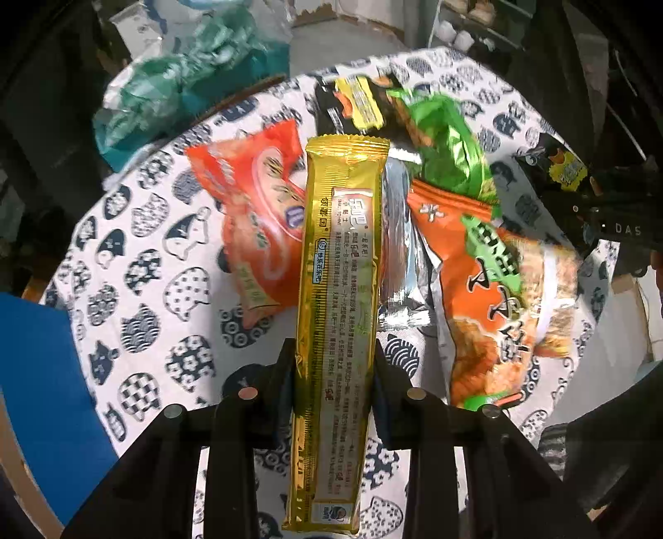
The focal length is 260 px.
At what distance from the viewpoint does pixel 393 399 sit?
7.5 centimetres

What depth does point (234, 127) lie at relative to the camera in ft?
0.65

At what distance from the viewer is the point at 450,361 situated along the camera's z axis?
0.13 metres

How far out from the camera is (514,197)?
0.652 ft

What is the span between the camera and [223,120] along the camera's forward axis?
19.4 centimetres

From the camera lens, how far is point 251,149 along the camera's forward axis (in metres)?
0.14

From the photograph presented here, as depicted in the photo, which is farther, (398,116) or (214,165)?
(398,116)

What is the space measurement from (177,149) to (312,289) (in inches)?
8.22

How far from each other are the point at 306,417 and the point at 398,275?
4.06 inches

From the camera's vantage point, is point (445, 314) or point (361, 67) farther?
point (361, 67)

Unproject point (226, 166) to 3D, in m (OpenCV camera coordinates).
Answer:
(-0.066, -0.072, 0.142)

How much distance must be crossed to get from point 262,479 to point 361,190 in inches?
7.35

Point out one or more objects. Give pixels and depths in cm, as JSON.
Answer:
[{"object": "long gold snack pack", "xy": [340, 291], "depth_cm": 9.2}, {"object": "red-orange bag", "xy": [253, 215], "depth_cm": 14.4}, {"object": "teal plastic bag", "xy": [187, 82], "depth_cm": 22.2}, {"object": "green label", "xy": [492, 254], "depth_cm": 12.9}, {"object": "cat-print tablecloth", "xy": [136, 264], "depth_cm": 16.9}, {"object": "silver pack", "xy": [400, 248], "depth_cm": 16.0}]

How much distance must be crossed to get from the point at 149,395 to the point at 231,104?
40.2 centimetres

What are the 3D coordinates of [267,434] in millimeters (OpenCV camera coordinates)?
(-18, 45, 62)

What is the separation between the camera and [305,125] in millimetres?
209

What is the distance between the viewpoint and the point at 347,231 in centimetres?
9.5

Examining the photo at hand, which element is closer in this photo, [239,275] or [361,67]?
[239,275]
